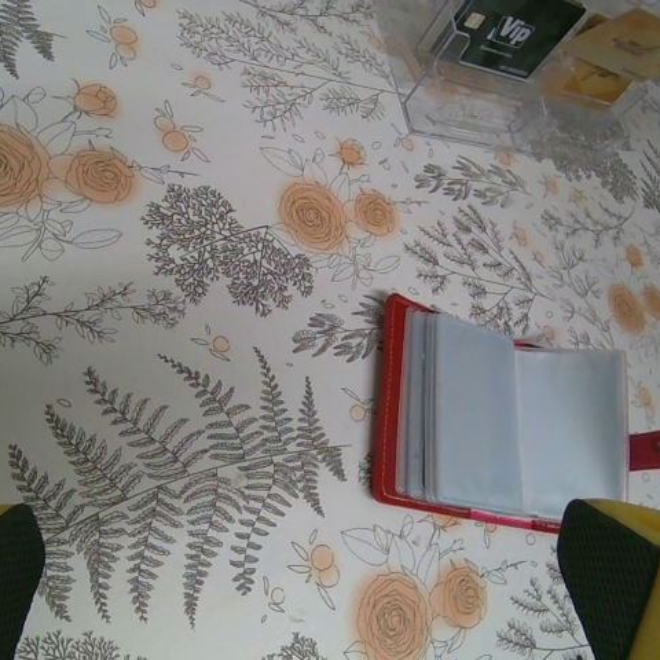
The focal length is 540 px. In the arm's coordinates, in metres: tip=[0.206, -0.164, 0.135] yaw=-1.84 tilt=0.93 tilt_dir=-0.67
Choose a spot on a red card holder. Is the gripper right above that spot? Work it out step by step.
Red card holder: pixel (657, 450)
Spot straight below the gripper: (140, 537)
Error right in the picture ≈ 0.277 m
Error up in the picture ≈ 0.043 m
Picture right, in the arm's axes = (cos(yaw), sin(yaw)) = (cos(-1.84), sin(-1.84)) = (-0.266, -0.964)
Picture up, in the arm's axes = (-sin(yaw), cos(yaw)) = (0.964, -0.266)
Move = error right × picture right + error up × picture up = 0.277 × (-0.266, -0.964) + 0.043 × (0.964, -0.266) = (-0.032, -0.278) m
New position = tip + move = (0.206, -0.164) + (-0.032, -0.278) = (0.174, -0.442) m
Distance to move = √((-0.032)² + (-0.278)²) = 0.280 m
Lined up (within 0.02 m)? 0.280 ≥ 0.02, so no
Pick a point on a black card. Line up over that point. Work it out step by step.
Black card: pixel (513, 33)
Spot straight below the gripper: (140, 537)
Error right in the picture ≈ 0.189 m
Error up in the picture ≈ 0.291 m
Picture right, in the arm's axes = (cos(yaw), sin(yaw)) = (cos(-1.84), sin(-1.84)) = (-0.266, -0.964)
Picture up, in the arm's axes = (-sin(yaw), cos(yaw)) = (0.964, -0.266)
Move = error right × picture right + error up × picture up = 0.189 × (-0.266, -0.964) + 0.291 × (0.964, -0.266) = (0.230, -0.260) m
New position = tip + move = (0.206, -0.164) + (0.230, -0.260) = (0.436, -0.424) m
Distance to move = √(0.230² + (-0.260)²) = 0.347 m
Already lined up (within 0.02 m)? 0.347 ≥ 0.02, so no
